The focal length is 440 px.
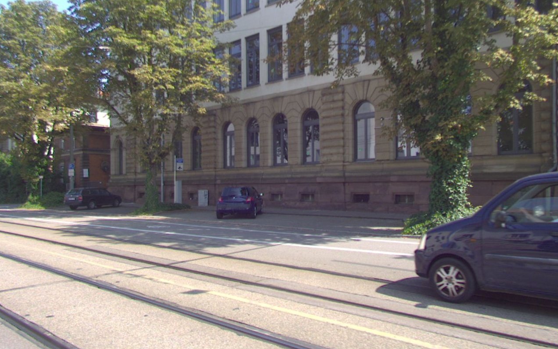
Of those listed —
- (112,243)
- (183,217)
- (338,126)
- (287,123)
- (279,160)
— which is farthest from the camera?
(279,160)

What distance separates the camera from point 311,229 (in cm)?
1443

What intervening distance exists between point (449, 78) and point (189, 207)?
18189 mm

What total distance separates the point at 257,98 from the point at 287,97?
7.95 feet

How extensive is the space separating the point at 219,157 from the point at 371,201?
11.7m

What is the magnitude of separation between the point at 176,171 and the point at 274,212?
12.2 meters

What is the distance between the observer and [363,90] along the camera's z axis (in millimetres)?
21352

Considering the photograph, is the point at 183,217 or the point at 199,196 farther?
the point at 199,196

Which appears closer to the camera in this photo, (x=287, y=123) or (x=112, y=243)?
(x=112, y=243)

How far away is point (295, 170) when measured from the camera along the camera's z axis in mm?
24187

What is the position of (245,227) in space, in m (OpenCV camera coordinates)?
(-1.13, 1.77, 15.03)

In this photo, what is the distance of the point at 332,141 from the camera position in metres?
22.3

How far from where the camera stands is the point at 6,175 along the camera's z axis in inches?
1628

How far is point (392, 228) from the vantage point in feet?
46.2

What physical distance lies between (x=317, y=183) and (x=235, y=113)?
784 cm

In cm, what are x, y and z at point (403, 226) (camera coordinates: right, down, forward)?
(410, 166, 1449)

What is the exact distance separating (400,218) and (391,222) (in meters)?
1.33

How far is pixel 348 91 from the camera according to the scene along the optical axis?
22059 millimetres

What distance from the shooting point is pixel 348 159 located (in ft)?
72.1

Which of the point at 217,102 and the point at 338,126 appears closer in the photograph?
the point at 338,126

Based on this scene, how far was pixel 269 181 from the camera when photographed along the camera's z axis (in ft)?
82.6

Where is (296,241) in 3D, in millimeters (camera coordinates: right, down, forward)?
(450, 1630, 11029)

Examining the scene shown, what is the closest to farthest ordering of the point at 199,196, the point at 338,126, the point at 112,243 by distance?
1. the point at 112,243
2. the point at 338,126
3. the point at 199,196
